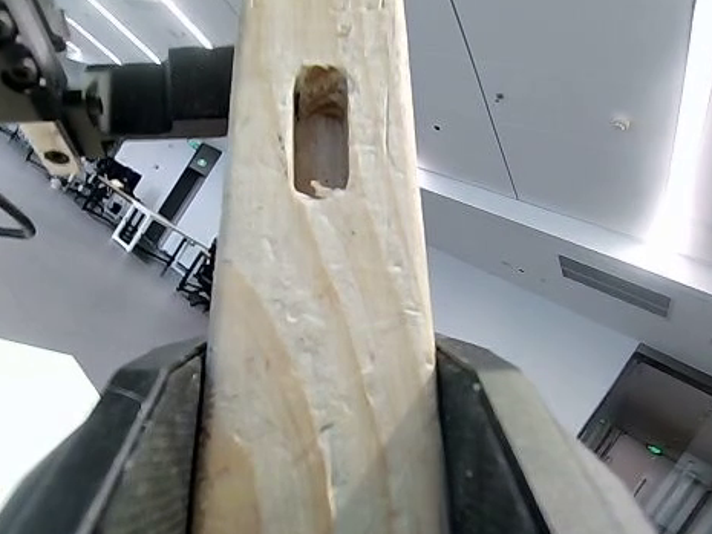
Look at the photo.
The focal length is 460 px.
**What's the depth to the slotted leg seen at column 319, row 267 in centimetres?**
8.9 cm.

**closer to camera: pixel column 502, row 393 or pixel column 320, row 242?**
Pixel column 502, row 393.

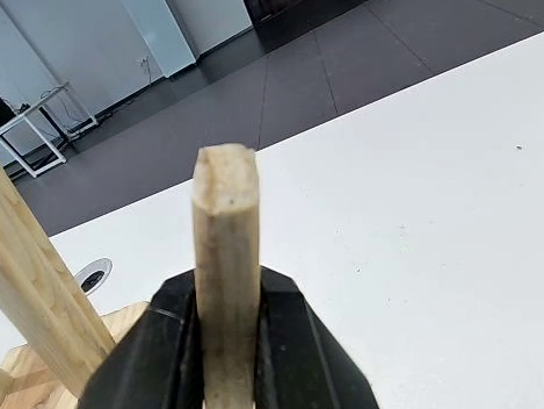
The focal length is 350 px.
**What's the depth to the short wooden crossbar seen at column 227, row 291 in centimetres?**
6.7 cm.

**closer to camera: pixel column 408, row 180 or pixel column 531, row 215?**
Pixel column 531, row 215.

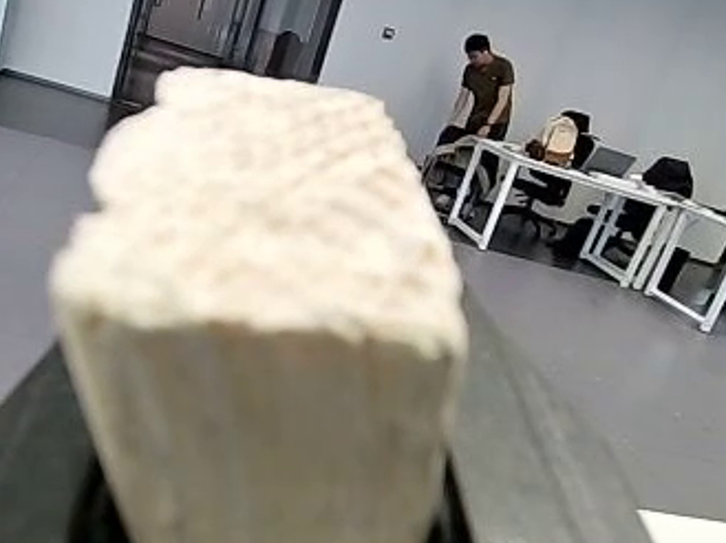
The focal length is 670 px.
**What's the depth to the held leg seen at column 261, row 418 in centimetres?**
5.5 cm.

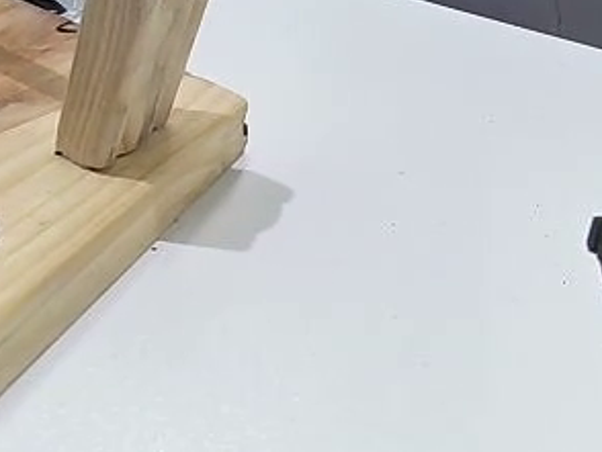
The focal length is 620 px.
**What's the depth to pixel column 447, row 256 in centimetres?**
22.7 cm.

